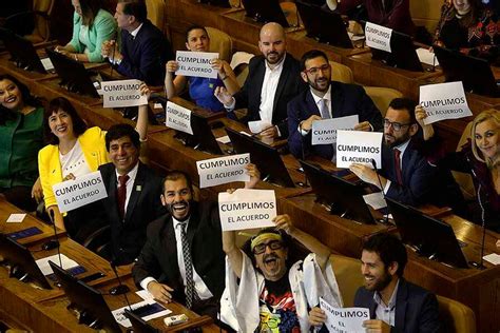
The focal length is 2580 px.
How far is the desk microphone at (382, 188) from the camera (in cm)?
1177.9
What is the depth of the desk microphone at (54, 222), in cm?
1254.2
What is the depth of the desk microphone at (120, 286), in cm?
1155.4
